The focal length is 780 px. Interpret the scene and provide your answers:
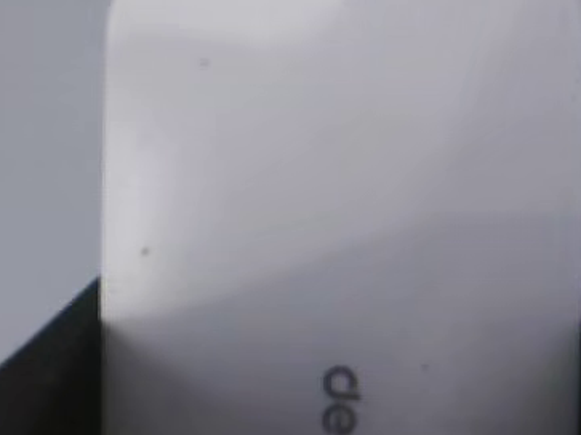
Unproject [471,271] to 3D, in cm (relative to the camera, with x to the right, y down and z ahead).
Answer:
(2.2, 0.7, 9.6)

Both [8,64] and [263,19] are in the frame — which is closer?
[263,19]

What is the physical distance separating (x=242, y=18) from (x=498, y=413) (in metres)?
0.058

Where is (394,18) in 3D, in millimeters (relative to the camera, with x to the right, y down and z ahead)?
(13, -24, 94)

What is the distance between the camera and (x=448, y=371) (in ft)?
0.322

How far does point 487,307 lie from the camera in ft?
0.319

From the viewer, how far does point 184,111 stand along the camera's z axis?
0.097m

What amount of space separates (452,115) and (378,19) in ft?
0.049

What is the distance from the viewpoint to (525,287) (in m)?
0.097

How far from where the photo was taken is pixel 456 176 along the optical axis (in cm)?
9.5

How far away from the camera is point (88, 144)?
7.81 inches

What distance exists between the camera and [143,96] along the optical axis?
9.7 cm

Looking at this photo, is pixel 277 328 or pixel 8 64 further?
pixel 8 64

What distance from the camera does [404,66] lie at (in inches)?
3.70

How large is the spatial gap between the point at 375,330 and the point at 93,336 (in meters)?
0.035

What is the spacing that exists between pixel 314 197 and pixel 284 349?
0.75 inches

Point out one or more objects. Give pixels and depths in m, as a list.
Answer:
- eraser (341, 155): 0.095 m
